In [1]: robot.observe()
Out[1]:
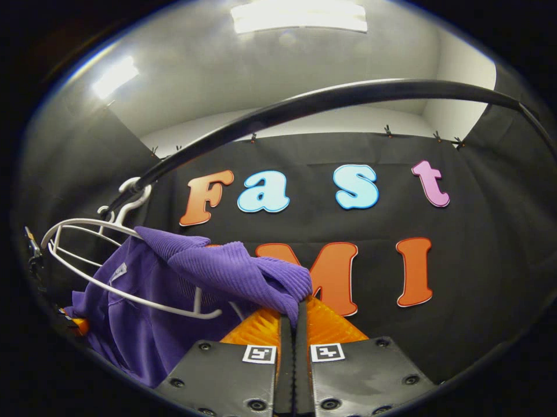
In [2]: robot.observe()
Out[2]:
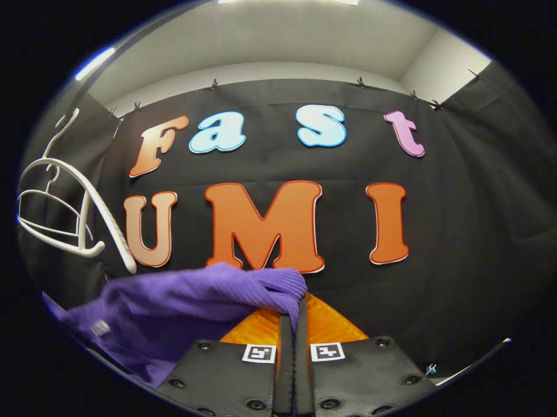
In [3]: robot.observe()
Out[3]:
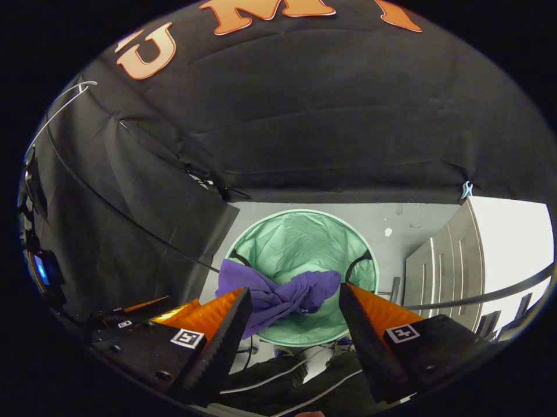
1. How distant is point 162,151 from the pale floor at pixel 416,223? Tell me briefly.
Just about 145.8 centimetres.
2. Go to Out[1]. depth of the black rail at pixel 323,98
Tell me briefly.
Depth: 10.5 centimetres.
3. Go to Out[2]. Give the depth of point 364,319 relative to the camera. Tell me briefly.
It's about 49.5 centimetres away.
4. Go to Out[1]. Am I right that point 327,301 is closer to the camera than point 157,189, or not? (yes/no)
Yes
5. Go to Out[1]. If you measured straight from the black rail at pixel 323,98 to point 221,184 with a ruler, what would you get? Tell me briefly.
They're about 90.0 centimetres apart.
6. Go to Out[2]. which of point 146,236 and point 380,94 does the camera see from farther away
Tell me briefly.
I'd go with point 380,94.
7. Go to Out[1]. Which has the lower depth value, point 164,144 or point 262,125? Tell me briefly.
It looks like point 262,125 is nearer.
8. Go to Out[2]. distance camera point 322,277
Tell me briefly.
It's roughly 54.0 centimetres from the lens.
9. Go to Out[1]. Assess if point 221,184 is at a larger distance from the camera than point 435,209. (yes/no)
Yes
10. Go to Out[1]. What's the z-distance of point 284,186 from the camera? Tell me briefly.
I'd say 85.3 centimetres.
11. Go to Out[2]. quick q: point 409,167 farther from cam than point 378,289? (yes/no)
Yes
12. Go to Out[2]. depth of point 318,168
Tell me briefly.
Roughly 62.1 centimetres.
